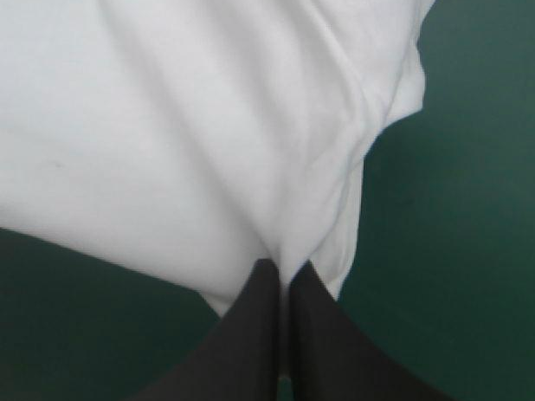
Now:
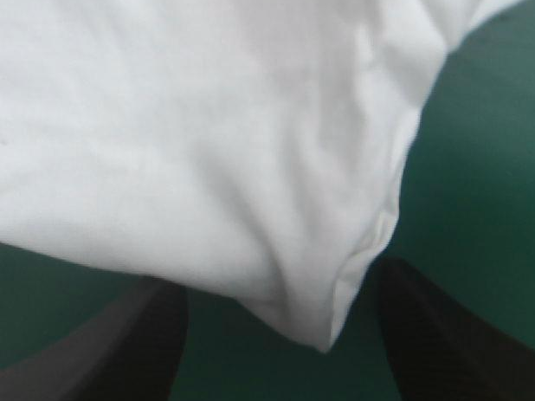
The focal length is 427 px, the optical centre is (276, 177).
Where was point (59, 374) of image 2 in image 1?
on the gripper
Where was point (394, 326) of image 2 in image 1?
on the gripper
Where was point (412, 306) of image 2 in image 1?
on the gripper
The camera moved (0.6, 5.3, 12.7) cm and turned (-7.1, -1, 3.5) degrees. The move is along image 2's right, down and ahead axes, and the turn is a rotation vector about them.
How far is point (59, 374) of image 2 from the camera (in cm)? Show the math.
In image 1: it moves with the camera, so can't triangulate
Depth by eye ≈ 6.7 cm
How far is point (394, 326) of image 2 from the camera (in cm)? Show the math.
In image 1: it moves with the camera, so can't triangulate
Depth by eye ≈ 10.9 cm
